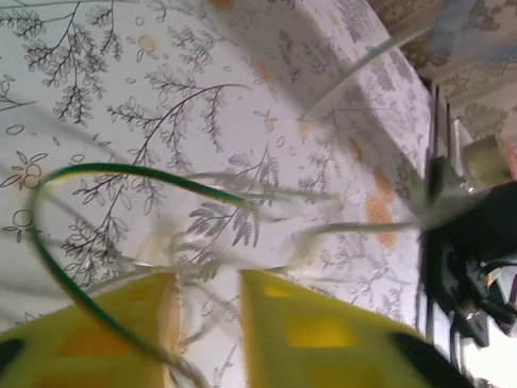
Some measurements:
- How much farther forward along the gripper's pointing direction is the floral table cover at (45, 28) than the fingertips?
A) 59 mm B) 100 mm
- B
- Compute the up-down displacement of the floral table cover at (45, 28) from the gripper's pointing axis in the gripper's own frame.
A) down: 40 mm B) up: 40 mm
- B
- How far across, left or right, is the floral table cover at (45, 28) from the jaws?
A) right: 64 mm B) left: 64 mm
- B
